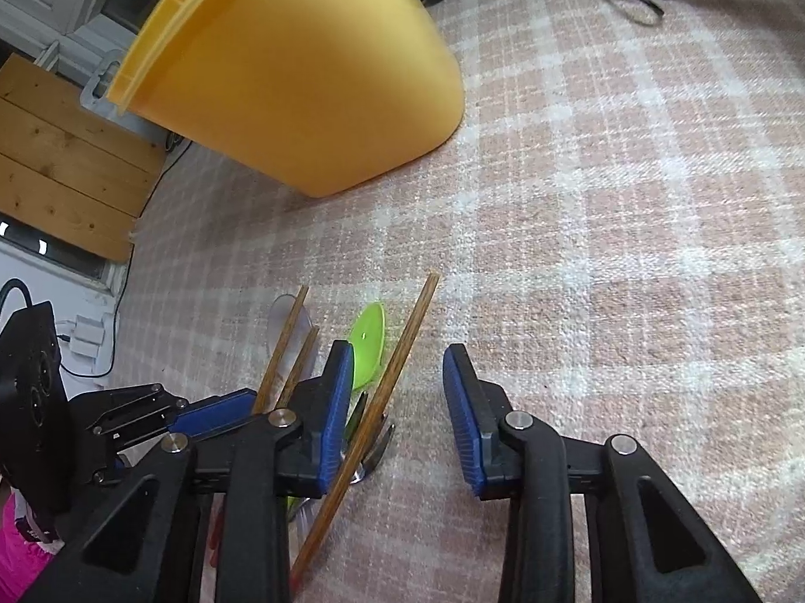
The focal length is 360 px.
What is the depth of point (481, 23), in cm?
19.7
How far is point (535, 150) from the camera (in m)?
0.148
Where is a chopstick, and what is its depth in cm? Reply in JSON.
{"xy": [370, 423], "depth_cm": 13.0}
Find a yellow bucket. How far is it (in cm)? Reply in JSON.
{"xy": [289, 52], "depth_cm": 11.3}
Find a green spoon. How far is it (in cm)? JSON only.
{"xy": [367, 336], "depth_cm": 15.8}
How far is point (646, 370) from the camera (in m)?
0.095
